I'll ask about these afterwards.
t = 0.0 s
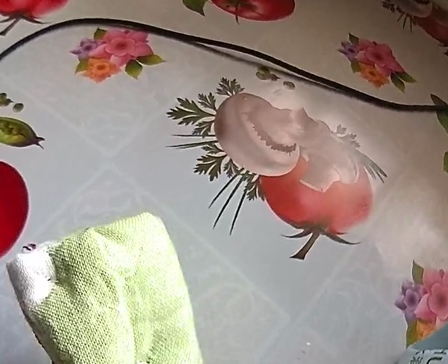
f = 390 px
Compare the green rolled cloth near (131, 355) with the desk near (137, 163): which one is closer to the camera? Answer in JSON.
{"result": "green rolled cloth"}

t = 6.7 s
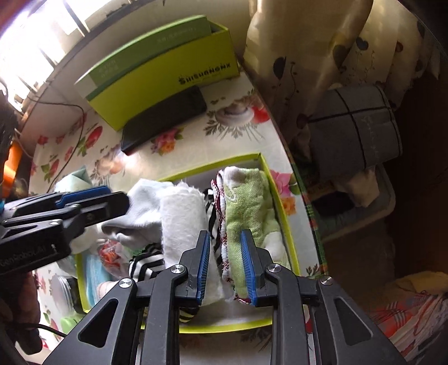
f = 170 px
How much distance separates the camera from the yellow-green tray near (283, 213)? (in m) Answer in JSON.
{"result_m": 0.135}

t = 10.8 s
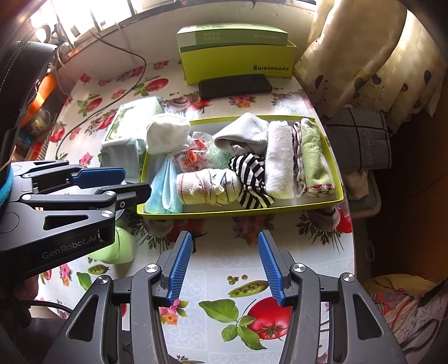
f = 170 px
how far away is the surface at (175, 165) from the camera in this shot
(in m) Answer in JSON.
{"result_m": 0.242}

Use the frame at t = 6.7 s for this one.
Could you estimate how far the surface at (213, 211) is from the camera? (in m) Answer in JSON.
{"result_m": 0.142}

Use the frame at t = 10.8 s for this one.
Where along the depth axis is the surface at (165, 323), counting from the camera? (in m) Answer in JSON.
{"result_m": 0.179}

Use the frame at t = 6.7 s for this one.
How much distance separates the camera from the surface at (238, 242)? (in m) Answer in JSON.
{"result_m": 0.122}

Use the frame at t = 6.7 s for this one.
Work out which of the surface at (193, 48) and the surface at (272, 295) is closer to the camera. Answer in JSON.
{"result": "surface at (272, 295)"}

